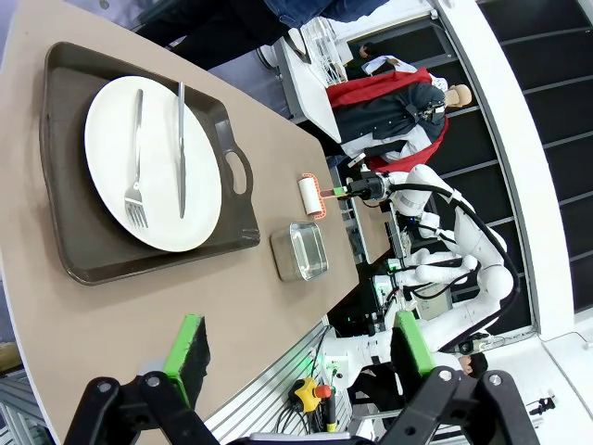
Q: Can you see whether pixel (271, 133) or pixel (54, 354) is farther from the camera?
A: Pixel (271, 133) lies farther out.
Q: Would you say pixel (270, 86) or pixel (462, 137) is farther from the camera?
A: pixel (462, 137)
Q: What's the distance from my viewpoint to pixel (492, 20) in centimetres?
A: Somewhere near 367 centimeters.
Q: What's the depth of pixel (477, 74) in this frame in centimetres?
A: Around 389 centimeters.
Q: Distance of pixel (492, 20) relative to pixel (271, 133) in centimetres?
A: It's about 491 centimeters.
